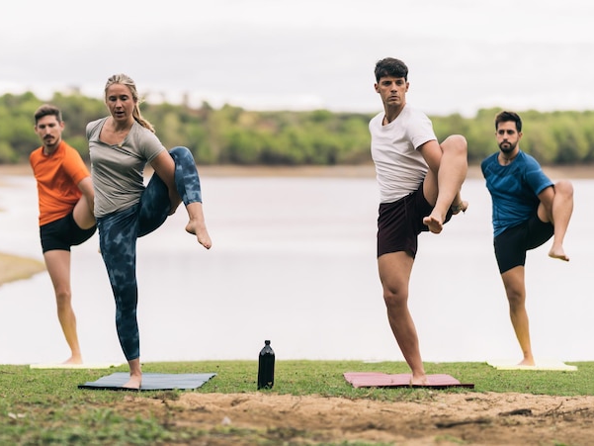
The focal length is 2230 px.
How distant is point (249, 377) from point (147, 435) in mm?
7202

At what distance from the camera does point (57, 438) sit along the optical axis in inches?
488

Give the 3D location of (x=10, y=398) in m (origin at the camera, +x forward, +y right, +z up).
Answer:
(16.16, -2.08, -1.27)

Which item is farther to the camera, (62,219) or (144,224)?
(62,219)

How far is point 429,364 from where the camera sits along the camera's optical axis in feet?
75.0

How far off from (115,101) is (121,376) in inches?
107

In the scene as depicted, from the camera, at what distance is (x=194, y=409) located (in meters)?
14.5

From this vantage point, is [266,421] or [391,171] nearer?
[266,421]

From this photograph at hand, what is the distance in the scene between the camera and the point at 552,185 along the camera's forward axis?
21313mm

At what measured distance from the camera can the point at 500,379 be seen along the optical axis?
19.8 m

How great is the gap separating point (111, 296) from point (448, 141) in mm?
28824

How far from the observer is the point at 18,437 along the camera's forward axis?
12.6 metres

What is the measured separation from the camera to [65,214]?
2208cm

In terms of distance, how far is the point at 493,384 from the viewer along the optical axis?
1889 centimetres

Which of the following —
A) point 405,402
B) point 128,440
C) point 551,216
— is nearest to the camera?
point 128,440

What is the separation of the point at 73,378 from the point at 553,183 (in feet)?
17.1

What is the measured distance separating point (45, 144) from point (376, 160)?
16.5ft

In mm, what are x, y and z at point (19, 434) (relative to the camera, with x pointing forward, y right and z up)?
(12750, -1591, -1212)

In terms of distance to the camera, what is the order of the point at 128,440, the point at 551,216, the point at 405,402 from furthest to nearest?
the point at 551,216
the point at 405,402
the point at 128,440

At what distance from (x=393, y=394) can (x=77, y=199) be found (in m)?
6.27

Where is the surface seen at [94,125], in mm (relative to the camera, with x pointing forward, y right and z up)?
(17422, -1586, 766)

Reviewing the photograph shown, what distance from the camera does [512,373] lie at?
2095cm

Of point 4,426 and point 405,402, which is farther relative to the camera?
point 405,402
